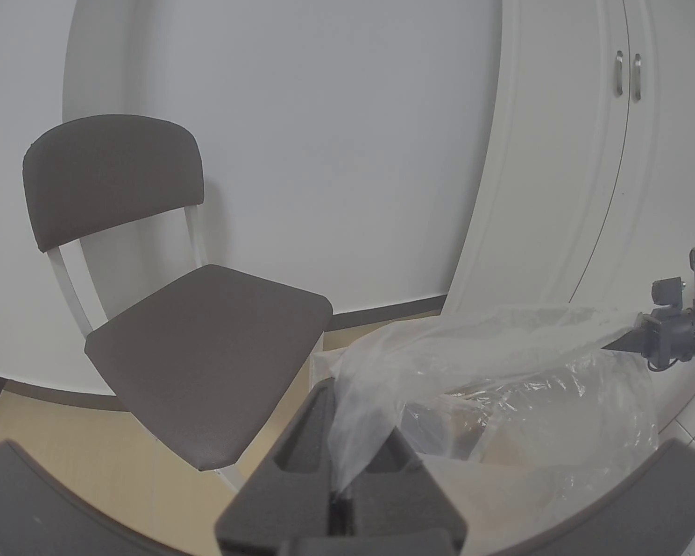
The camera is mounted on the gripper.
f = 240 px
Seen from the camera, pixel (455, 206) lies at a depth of 38.8 inches.
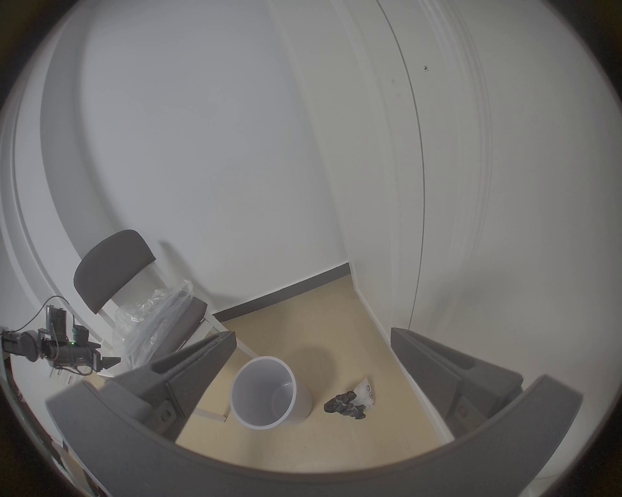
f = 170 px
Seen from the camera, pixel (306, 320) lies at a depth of 33.5 inches.
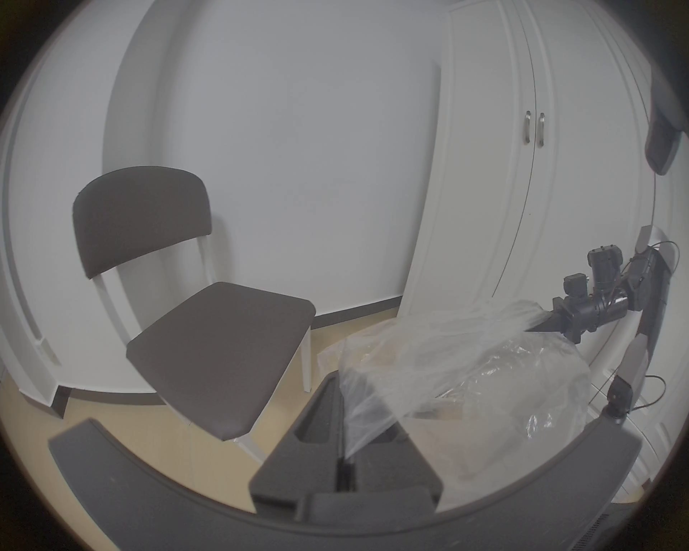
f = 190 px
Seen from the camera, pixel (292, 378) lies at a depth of 28.8 inches.
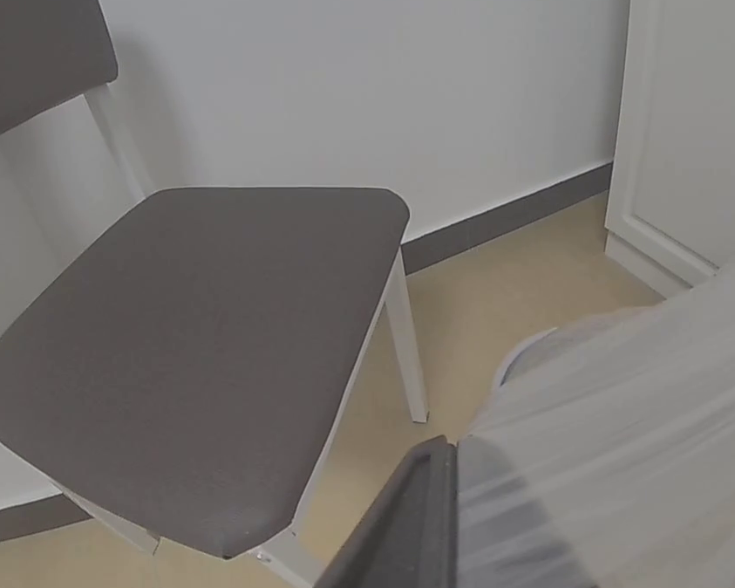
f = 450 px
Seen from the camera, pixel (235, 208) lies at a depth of 20.8 inches.
